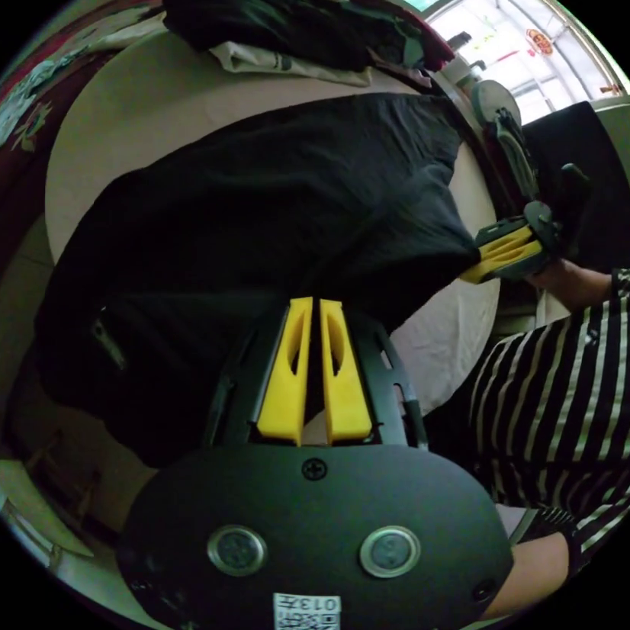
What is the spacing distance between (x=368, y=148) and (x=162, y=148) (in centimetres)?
38.1

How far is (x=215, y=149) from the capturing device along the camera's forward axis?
232mm

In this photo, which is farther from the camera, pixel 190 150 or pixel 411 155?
pixel 411 155

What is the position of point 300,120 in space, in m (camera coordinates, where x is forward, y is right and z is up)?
(0.295, -0.027, 0.354)

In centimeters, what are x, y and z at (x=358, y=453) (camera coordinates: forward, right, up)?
(5.2, 1.2, -3.8)

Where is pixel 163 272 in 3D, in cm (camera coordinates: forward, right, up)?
(21.2, -17.7, 4.7)

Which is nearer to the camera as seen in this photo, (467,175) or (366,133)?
(366,133)

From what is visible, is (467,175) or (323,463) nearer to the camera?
(323,463)

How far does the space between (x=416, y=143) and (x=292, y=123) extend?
0.373m

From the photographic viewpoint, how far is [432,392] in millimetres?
433

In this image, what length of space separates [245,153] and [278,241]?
0.149m

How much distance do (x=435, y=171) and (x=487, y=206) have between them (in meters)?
0.437

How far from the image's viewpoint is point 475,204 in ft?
1.906

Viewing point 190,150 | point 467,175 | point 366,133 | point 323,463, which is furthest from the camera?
point 467,175

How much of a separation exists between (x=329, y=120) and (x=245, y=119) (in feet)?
0.564

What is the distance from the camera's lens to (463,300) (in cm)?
50.0

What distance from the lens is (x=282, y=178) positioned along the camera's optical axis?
0.272m

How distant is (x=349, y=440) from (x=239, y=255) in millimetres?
247

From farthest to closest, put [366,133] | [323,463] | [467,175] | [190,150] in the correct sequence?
1. [467,175]
2. [366,133]
3. [190,150]
4. [323,463]

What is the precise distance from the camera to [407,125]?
422 millimetres

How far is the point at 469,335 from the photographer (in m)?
0.509

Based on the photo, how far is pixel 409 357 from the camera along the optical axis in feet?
1.329

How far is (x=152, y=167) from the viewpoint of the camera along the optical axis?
19.9 centimetres
